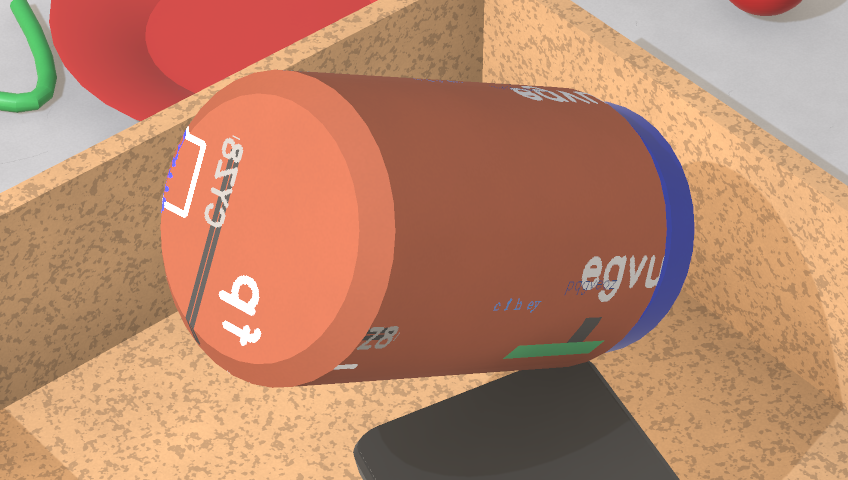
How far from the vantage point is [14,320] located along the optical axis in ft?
2.572

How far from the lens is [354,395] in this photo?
80.6cm

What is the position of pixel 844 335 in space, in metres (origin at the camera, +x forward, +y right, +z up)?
(0.787, 0.123, -0.028)

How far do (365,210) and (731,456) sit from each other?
0.653ft

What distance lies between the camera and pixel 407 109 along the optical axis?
2.157ft

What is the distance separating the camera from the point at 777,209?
0.785 metres

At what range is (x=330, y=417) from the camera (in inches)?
31.47

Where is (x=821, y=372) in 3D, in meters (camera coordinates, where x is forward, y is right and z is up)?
(0.804, 0.118, -0.039)

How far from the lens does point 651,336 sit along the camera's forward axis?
82.6 centimetres

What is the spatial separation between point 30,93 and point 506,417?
0.251m

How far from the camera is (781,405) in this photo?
0.804m

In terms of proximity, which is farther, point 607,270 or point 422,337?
point 607,270

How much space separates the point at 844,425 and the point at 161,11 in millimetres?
294

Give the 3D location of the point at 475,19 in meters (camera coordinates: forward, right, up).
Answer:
(0.857, 0.016, 0.070)

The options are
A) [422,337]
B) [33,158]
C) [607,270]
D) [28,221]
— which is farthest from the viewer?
[33,158]

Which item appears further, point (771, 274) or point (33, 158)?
point (33, 158)

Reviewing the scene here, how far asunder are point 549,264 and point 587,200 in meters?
0.023

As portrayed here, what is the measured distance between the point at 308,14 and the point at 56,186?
199 millimetres

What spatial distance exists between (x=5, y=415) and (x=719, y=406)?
0.212 metres

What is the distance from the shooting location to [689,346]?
0.822 m

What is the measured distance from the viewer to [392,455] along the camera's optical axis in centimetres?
73.3

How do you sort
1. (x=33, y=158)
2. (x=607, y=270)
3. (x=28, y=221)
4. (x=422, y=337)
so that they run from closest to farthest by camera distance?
(x=422, y=337), (x=607, y=270), (x=28, y=221), (x=33, y=158)
